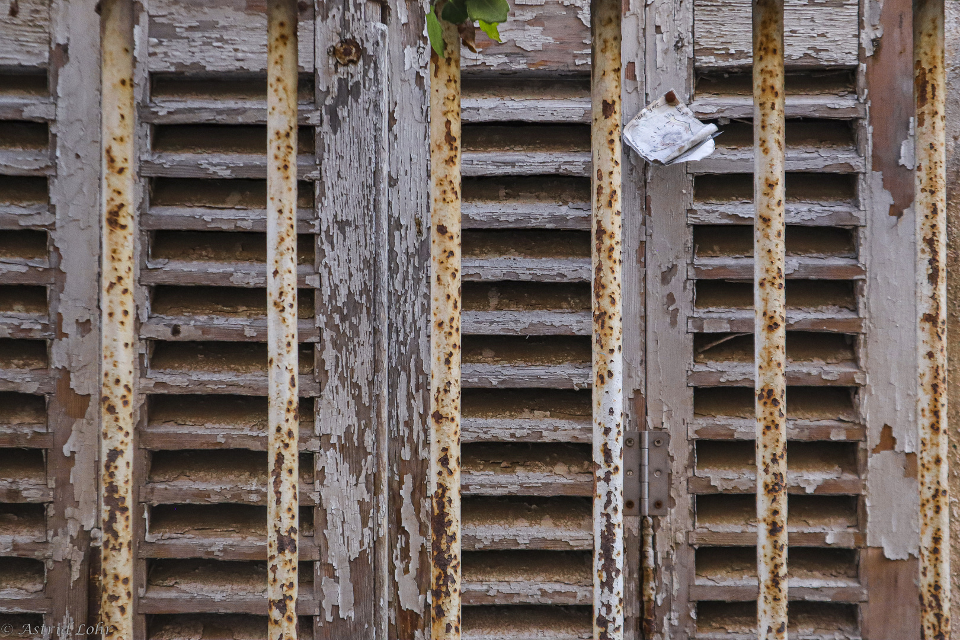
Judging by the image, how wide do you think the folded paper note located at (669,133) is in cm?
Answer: Somewhere near 7.9 centimetres.
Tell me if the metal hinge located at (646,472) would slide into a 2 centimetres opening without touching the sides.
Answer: no
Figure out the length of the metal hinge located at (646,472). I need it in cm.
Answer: 7.6 centimetres or so.
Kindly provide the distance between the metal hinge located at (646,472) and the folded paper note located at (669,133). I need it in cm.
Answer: I get 30.4 centimetres.
